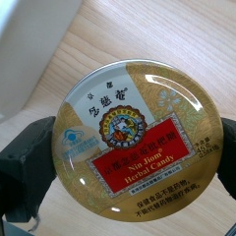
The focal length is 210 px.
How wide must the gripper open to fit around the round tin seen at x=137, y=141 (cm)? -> 6.6
